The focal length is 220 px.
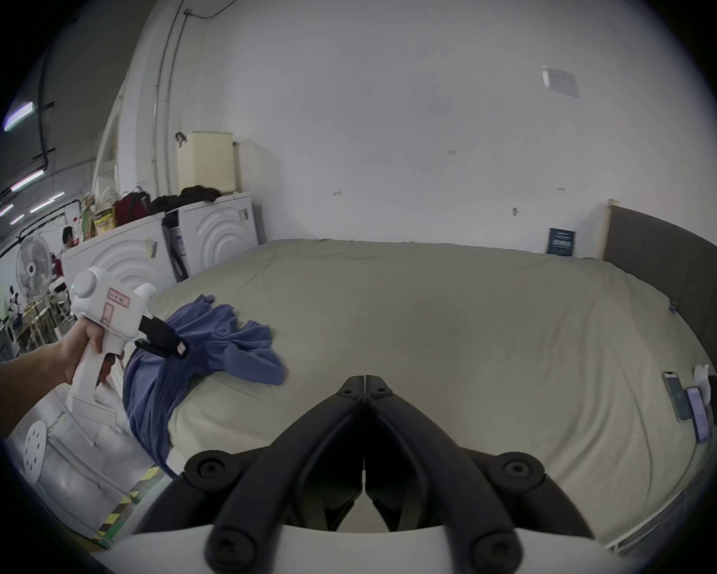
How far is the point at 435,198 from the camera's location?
3.440ft

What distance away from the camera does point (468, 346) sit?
0.371m

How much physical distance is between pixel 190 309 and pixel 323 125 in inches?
47.01

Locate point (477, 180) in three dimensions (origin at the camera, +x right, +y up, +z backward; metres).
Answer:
(0.592, 0.535, -0.932)

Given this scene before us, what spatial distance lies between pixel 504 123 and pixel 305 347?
1.279 meters

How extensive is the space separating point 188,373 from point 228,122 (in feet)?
6.272

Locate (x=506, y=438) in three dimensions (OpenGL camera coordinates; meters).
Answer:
(0.188, -0.196, -0.201)

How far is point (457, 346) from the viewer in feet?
1.238

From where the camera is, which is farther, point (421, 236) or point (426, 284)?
point (421, 236)

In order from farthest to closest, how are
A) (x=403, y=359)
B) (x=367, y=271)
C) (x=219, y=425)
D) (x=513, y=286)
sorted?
(x=367, y=271) > (x=513, y=286) > (x=403, y=359) > (x=219, y=425)

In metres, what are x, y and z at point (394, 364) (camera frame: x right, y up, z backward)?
(0.060, -0.131, -0.358)

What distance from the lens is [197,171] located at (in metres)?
1.057

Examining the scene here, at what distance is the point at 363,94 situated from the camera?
92.7 centimetres

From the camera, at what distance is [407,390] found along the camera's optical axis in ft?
1.006

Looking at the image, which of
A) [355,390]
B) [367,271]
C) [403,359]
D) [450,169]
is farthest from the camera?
[450,169]

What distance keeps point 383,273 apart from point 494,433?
56.4 cm

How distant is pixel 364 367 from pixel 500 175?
1107 mm

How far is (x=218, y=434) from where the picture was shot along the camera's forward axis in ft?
0.783

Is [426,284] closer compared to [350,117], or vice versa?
[426,284]

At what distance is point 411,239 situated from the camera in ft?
3.896

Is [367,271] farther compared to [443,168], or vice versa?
[443,168]

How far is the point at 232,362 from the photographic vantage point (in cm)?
33.3

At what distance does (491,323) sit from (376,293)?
0.987ft
